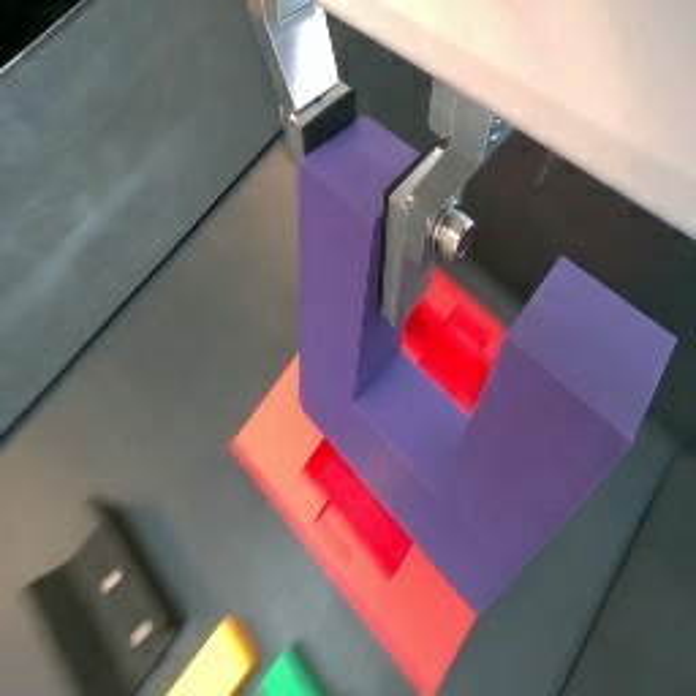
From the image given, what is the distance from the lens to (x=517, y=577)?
1.268 ft

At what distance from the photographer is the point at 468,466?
129 mm

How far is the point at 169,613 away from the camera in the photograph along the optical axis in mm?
378

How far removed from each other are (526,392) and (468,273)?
1.325 feet

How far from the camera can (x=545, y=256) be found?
0.42 metres

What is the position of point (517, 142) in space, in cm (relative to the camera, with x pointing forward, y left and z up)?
(39.2, -16.5, 14.3)

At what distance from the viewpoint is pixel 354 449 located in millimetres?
179

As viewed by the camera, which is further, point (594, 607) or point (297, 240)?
point (297, 240)

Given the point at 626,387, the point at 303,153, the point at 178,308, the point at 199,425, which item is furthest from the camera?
the point at 178,308

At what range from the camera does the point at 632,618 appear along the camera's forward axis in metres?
0.35

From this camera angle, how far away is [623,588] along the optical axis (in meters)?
0.37

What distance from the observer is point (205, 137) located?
534 mm

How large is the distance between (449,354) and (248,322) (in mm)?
229

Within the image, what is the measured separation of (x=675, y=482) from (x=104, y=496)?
1.842ft

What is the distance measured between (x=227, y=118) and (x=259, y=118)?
0.04 meters

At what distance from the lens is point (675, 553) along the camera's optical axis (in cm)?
35.6

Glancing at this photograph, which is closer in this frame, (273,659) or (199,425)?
(273,659)

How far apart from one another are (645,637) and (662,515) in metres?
0.09

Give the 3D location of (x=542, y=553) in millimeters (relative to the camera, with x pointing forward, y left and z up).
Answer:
(391, -188, -143)

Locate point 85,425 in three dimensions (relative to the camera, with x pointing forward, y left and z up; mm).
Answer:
(471, 285, -65)

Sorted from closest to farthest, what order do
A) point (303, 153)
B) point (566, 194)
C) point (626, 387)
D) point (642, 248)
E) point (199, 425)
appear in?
point (626, 387)
point (303, 153)
point (642, 248)
point (566, 194)
point (199, 425)

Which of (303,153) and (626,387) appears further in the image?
(303,153)

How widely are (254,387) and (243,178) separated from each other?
22.5 cm
